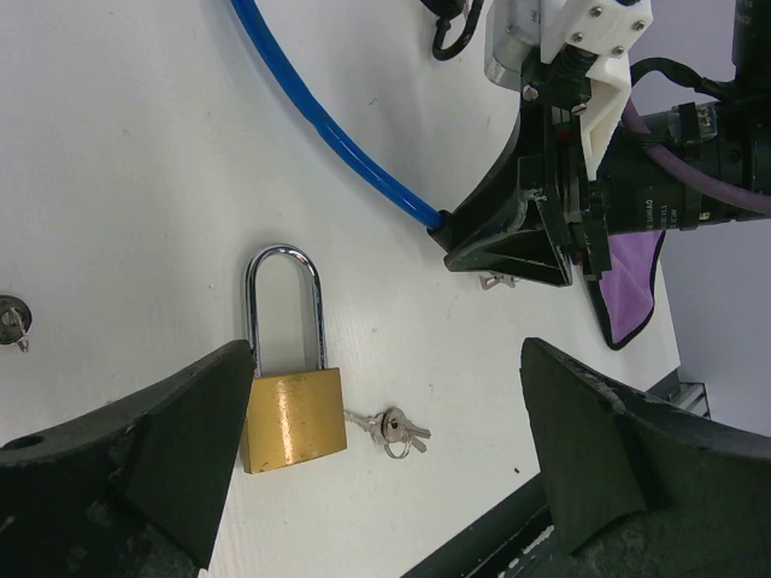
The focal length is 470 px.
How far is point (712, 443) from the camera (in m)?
0.068
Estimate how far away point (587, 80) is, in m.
0.167
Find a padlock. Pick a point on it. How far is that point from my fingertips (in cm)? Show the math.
Where the fingertips would meet: pixel (385, 348), depth ≈ 14.9 cm
Padlock: pixel (295, 422), depth ≈ 23.5 cm
Ahead = object depth − fingertip depth = 23.5 − 14.9 = 8.6 cm
Right of the fingertips ≈ -4.6 cm
Down from the fingertips ≈ 4.8 cm
Total distance = √(ahead² + right² + down²) = √(8.6² + (-4.6)² + 4.8²) = 10.9 cm
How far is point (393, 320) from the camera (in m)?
0.311
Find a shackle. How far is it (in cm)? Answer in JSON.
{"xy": [277, 249], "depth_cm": 25.6}
